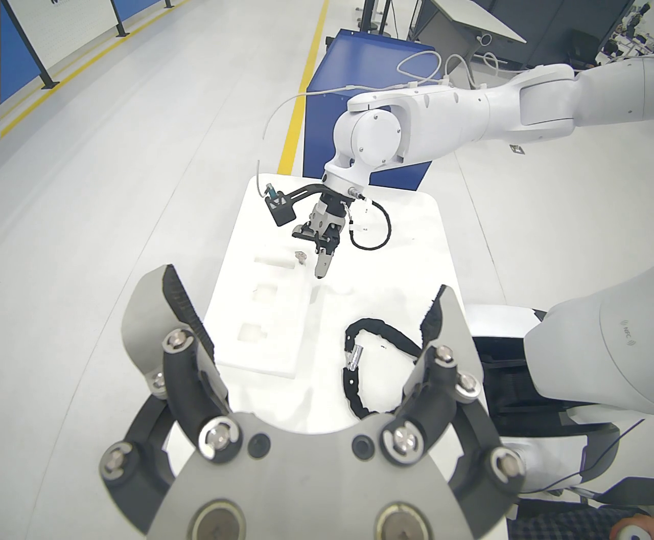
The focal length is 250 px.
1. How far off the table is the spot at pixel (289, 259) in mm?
29
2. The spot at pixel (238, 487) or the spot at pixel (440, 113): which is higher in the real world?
spot at pixel (238, 487)
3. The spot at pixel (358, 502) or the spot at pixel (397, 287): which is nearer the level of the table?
spot at pixel (397, 287)
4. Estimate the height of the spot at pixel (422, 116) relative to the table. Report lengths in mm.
354
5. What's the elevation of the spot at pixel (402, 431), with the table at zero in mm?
444
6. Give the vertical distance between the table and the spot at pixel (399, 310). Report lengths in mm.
0
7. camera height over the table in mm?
512
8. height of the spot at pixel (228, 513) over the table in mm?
445
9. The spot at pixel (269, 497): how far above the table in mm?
445
